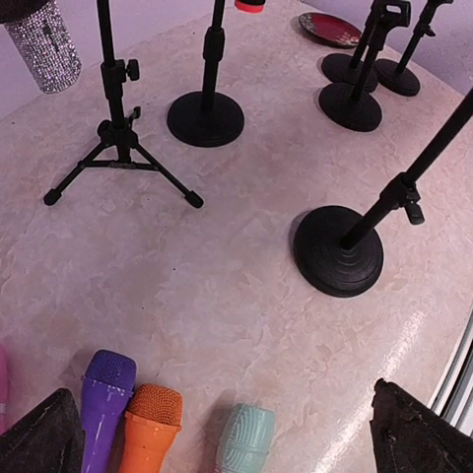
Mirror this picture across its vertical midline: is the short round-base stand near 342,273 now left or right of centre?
Left
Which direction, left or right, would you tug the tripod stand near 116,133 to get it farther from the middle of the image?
Left
